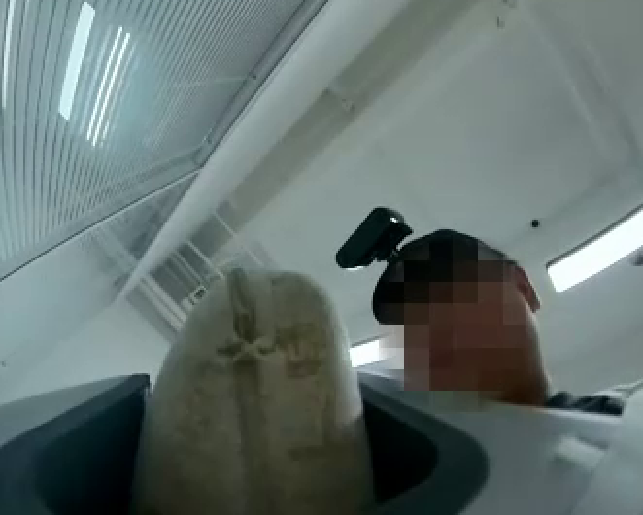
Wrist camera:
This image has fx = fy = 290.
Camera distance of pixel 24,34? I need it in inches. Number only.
7.0

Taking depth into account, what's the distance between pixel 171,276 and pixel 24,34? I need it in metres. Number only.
3.030

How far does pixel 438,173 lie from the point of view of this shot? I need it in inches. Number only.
83.3

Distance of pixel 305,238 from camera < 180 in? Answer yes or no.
Yes

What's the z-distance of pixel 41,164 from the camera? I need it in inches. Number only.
15.9

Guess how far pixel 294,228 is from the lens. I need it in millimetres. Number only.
2618

